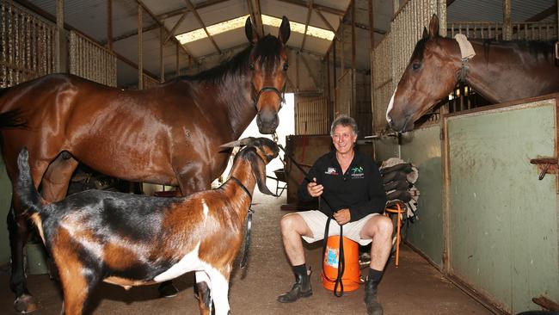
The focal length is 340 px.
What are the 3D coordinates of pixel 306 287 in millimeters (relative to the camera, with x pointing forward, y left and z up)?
(2922, -232, -1114)

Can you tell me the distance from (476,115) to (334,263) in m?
1.67

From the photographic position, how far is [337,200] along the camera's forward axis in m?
3.01

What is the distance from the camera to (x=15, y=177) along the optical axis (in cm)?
296

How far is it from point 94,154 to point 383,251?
2541 mm

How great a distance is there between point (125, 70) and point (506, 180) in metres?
12.1

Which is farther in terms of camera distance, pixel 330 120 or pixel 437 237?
pixel 330 120

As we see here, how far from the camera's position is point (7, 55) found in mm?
4160

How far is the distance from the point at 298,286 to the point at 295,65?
13.7 meters

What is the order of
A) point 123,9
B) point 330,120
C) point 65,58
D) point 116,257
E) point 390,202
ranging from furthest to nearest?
point 330,120, point 123,9, point 65,58, point 390,202, point 116,257

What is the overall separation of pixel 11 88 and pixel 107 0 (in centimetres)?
459

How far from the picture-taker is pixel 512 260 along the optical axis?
89.3 inches

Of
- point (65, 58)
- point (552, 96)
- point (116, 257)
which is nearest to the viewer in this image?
point (116, 257)

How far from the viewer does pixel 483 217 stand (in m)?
2.58

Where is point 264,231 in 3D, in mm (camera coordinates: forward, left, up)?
(5391, 237, -1160)

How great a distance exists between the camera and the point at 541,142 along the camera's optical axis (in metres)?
2.00

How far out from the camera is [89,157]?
9.62 ft

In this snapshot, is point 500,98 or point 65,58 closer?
point 500,98

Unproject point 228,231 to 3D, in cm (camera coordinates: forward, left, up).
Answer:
(194, 29, -42)

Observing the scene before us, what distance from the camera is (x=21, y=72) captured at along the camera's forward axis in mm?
4105

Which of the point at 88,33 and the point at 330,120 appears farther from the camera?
the point at 330,120

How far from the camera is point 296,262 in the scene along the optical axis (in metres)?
2.90

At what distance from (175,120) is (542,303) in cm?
279
